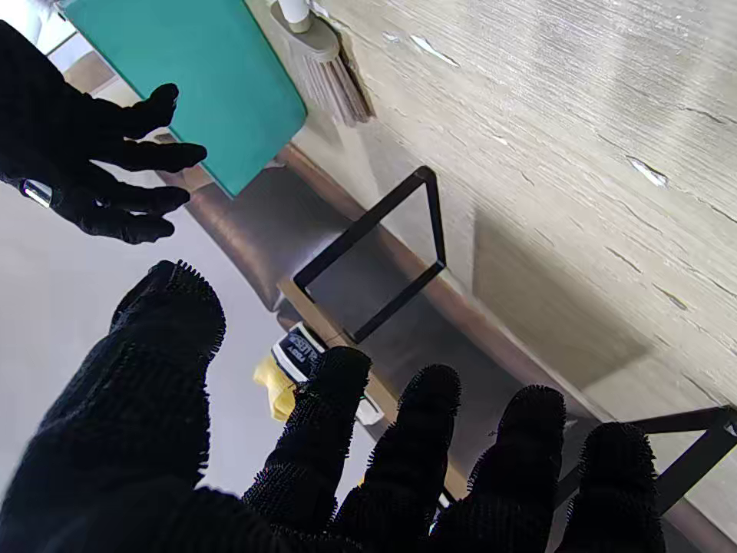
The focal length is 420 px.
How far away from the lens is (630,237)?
0.732 feet

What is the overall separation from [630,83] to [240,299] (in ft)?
1.97

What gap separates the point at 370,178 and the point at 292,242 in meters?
0.20

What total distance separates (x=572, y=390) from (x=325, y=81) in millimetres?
411

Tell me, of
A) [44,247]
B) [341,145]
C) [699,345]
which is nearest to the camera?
[699,345]

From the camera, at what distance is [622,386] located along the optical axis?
13.93 inches

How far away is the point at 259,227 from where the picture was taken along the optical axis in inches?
28.13

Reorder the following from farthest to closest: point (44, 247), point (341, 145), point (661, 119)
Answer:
point (44, 247), point (341, 145), point (661, 119)

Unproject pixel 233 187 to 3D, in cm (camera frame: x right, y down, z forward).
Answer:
(-17.5, -11.4, 54.5)

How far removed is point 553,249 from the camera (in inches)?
11.62

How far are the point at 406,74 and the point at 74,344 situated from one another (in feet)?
2.19

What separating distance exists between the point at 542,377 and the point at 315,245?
1.265ft

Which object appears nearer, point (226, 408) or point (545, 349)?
point (545, 349)

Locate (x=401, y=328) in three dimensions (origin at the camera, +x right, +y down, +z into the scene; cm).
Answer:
(4.6, 7.4, 59.3)

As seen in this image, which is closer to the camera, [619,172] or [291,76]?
[619,172]

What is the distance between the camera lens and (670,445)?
1.119 ft

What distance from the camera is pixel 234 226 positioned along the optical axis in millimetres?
724

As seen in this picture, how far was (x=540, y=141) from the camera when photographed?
22.7 cm

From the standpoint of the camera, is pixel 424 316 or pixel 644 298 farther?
pixel 424 316

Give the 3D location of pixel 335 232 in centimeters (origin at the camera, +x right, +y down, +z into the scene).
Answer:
(-5.4, -7.1, 68.8)

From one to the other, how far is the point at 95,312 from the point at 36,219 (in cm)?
26.0

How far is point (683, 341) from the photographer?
9.58 inches

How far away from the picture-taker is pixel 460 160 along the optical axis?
317 millimetres
